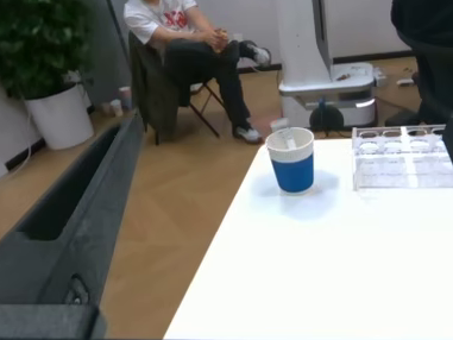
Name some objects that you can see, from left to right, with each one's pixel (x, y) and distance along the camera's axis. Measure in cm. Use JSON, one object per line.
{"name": "white plant pot", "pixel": [62, 119], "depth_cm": 274.8}
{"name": "dark jacket", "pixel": [156, 95], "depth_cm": 241.4}
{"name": "black office chair", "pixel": [162, 101], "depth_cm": 242.6}
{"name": "blue and white cup", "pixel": [290, 150], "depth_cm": 57.5}

